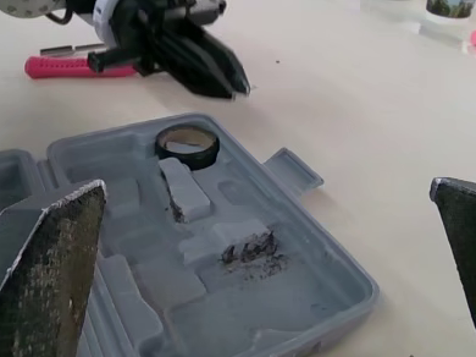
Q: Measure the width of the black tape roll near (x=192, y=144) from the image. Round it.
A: 0.04 m.
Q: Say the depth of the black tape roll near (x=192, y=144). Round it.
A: 0.32 m.
